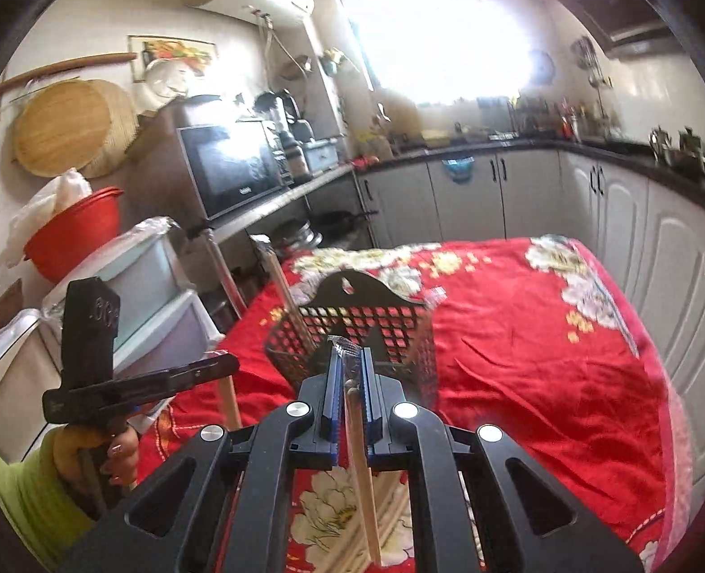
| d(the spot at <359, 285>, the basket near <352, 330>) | 6 centimeters |
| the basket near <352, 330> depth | 33 centimeters |
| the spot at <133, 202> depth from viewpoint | 64 centimeters |
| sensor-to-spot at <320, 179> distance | 110 centimeters |
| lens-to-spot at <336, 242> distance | 137 centimeters |
